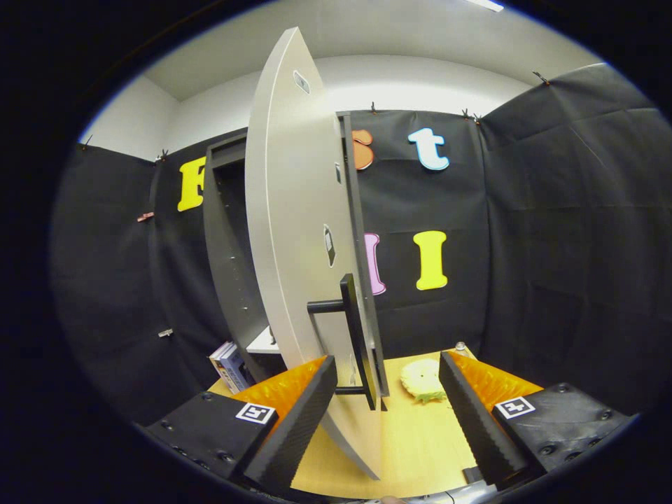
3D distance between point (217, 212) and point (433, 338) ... 106 centimetres
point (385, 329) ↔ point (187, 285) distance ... 96 centimetres
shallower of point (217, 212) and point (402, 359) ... Point (217, 212)
